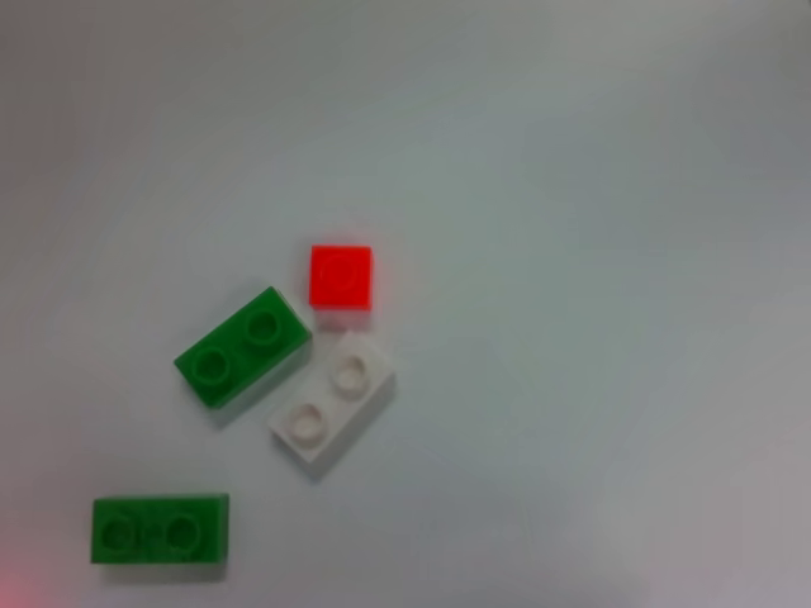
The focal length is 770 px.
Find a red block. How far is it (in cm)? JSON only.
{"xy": [340, 275], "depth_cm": 19.5}
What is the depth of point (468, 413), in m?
0.20
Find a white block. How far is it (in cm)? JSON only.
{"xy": [332, 399], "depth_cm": 19.0}
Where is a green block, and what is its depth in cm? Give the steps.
Position in the image: (242, 346)
Endpoints: (193, 388), (292, 311)
Size in the image = sqrt((292 - 193)^2 + (388 - 311)^2) = 125 px
True size: about 3.1 cm
Depth = focal length * true size / size in the image = 770 * 3.1 / 125 = 19.1 cm
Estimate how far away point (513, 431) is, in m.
0.20
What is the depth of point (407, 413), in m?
0.20
